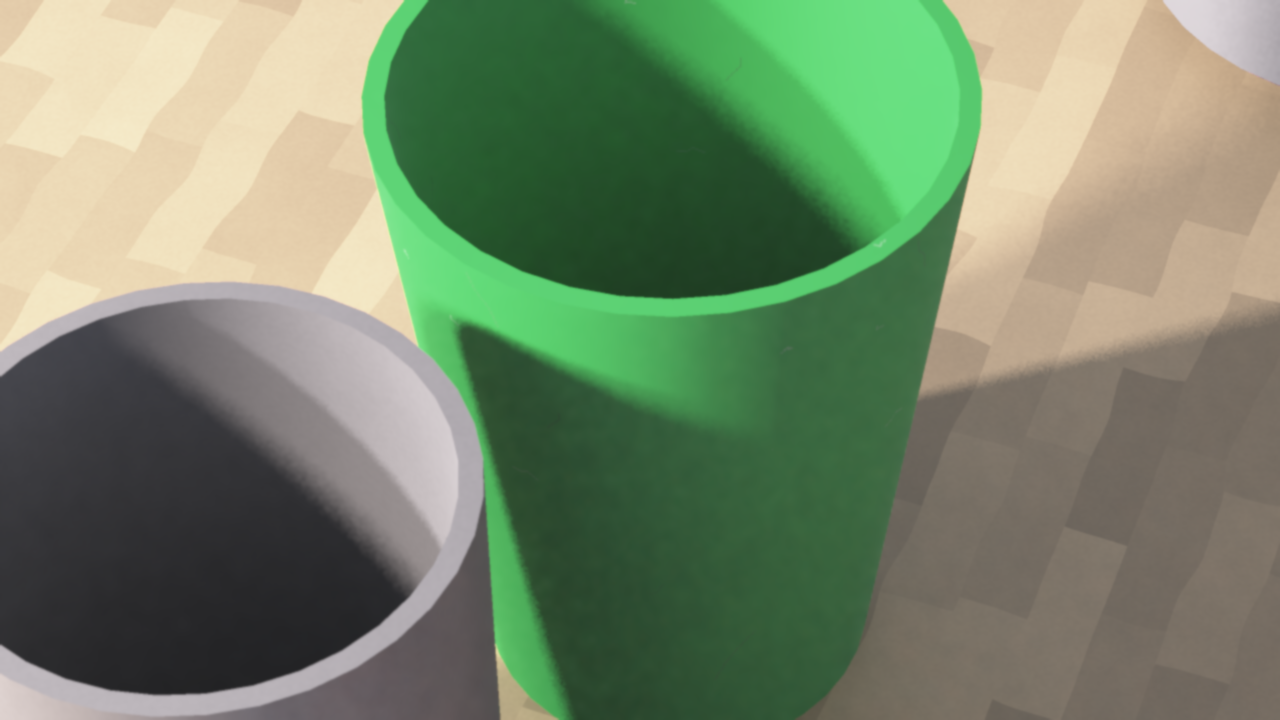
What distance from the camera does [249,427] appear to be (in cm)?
49.0

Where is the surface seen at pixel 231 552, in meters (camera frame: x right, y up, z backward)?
(-0.055, -0.026, -0.508)

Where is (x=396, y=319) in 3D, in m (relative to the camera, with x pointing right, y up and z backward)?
(-0.039, 0.007, -0.612)

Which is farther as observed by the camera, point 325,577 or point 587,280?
point 587,280

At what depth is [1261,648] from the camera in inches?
22.17

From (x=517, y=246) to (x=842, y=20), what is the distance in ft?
0.20

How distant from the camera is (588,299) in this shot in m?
0.47

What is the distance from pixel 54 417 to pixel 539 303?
0.06 meters

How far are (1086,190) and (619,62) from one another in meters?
0.12

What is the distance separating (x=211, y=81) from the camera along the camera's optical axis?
652mm

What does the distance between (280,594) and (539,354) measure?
0.195ft

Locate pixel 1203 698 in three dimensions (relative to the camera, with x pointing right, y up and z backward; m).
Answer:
(0.083, -0.050, -0.557)

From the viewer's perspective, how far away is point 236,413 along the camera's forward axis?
488mm

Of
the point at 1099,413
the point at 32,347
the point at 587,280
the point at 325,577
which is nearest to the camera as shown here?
the point at 32,347

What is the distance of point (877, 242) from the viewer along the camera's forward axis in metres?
0.48

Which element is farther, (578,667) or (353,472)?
(578,667)

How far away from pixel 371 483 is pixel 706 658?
0.216 feet

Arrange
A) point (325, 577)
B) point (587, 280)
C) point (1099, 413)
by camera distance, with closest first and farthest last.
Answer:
point (325, 577) → point (587, 280) → point (1099, 413)

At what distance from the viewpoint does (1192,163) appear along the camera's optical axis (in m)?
0.64

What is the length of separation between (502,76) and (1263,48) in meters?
0.16

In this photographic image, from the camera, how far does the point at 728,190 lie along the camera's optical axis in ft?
1.81

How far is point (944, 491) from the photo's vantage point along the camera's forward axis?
58.5cm

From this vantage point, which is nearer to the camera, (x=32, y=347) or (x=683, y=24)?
(x=32, y=347)
